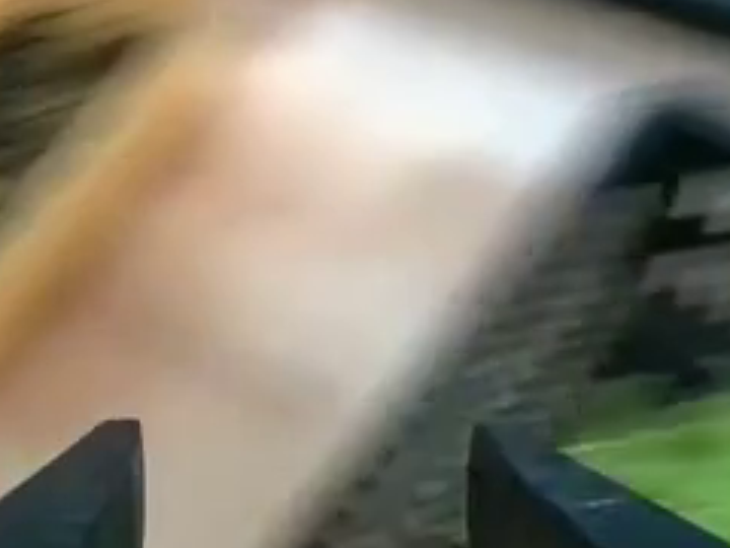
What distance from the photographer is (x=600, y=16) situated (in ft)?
0.882

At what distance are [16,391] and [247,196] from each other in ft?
0.253

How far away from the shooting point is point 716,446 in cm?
20.2

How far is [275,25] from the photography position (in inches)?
11.21

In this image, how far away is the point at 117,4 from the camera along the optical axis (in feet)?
0.910

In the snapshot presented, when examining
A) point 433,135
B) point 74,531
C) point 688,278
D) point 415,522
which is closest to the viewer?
point 74,531

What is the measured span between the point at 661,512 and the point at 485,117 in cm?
18.3

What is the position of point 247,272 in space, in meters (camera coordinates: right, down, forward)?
(-0.030, 0.000, 0.246)

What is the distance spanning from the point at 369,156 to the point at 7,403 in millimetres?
111

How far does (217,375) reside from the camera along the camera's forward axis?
0.233 metres

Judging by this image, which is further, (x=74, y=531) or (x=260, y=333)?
(x=260, y=333)

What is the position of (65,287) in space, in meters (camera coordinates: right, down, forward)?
(-0.078, 0.003, 0.251)

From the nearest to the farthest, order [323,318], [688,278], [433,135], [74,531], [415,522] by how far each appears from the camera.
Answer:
[74,531] < [415,522] < [688,278] < [323,318] < [433,135]

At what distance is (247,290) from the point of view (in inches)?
9.59

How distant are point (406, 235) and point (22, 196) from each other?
10.3 centimetres

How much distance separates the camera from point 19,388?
0.782 ft

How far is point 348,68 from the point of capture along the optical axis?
27.4 cm

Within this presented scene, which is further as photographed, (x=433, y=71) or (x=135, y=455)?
(x=433, y=71)

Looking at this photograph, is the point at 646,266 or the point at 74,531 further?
the point at 646,266

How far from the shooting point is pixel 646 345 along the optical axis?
21.6 centimetres

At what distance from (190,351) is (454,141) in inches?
3.36

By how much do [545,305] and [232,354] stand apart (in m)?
0.082

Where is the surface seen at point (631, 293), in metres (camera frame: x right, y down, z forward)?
(0.054, 0.004, 0.213)
